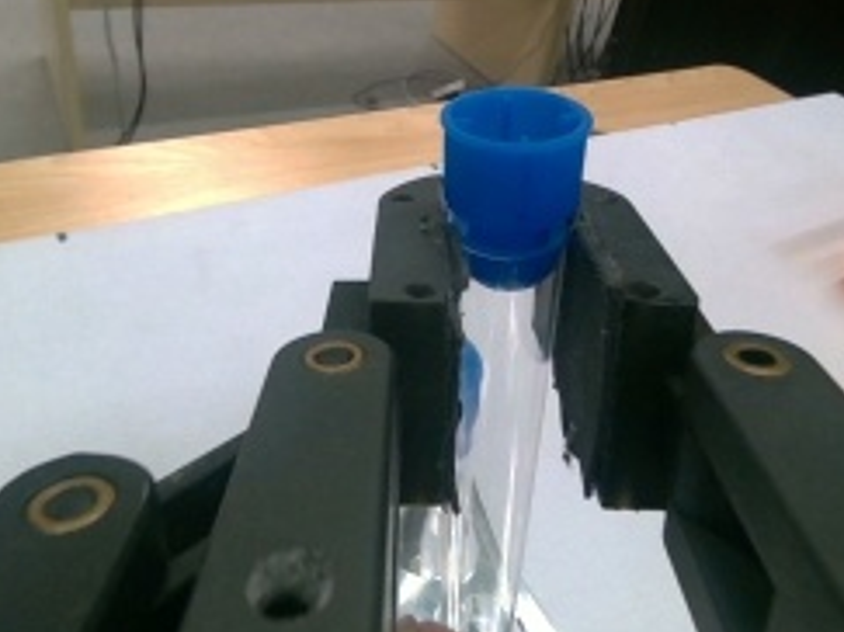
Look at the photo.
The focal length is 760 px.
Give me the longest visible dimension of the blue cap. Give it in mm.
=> Approx. 27 mm
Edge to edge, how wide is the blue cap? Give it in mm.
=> Approx. 17 mm
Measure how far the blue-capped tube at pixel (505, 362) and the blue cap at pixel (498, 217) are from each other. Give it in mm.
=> Approx. 20 mm
